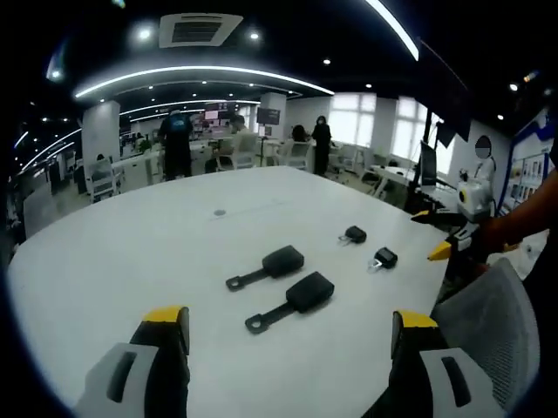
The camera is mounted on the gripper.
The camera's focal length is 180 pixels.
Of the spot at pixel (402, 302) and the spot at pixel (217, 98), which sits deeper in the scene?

spot at pixel (217, 98)

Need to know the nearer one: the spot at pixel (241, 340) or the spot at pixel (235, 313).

spot at pixel (241, 340)

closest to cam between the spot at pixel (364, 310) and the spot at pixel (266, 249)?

spot at pixel (364, 310)

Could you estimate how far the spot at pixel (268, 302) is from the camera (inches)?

10.9

